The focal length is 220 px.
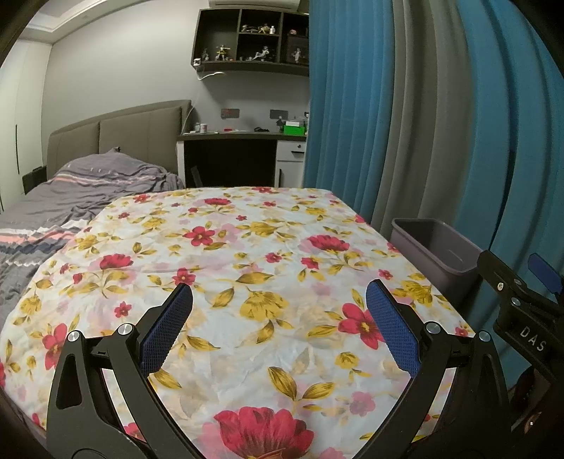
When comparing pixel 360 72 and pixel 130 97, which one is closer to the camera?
pixel 360 72

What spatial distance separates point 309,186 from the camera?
1439 mm

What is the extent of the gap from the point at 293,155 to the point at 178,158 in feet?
2.709

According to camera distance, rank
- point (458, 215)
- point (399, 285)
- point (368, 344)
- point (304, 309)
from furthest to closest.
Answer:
point (458, 215) > point (399, 285) > point (304, 309) > point (368, 344)

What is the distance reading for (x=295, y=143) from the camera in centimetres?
146.2

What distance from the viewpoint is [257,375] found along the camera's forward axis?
182 millimetres

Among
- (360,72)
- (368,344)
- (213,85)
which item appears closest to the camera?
(368,344)

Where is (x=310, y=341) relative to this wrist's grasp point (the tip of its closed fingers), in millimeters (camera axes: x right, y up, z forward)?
(37, -104, 97)

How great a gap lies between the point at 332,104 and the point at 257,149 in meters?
0.709

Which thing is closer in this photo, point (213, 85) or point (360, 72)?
point (360, 72)

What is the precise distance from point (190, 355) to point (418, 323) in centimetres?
22.6

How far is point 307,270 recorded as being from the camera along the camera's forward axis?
356 mm

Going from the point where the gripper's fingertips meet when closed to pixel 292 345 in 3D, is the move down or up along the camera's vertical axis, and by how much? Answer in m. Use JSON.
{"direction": "down", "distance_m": 0.105}

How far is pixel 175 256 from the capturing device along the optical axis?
0.358 meters

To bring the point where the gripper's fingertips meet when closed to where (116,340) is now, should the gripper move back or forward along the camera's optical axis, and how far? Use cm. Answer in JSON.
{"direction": "back", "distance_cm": 7.6}

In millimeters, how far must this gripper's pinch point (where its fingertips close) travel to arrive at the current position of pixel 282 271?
222

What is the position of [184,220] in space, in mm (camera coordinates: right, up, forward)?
(-232, 11, 492)

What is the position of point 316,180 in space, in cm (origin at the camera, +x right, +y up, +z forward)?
(23.7, 28.1, 133.6)

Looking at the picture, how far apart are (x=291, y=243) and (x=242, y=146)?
1336 millimetres

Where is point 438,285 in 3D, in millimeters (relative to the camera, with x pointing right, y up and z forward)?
(304, -116, 316)

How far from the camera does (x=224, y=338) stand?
22.2cm

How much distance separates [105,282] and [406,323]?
0.397 metres

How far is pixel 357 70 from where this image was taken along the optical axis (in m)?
0.720

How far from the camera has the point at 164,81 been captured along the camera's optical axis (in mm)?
1458

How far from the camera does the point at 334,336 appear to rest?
23.5cm

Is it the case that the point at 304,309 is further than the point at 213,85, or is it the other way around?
the point at 213,85

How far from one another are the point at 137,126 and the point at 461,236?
2.163 metres
